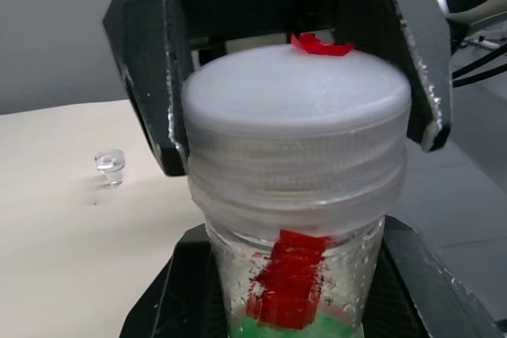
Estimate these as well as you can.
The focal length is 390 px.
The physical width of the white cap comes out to 3.2 cm.
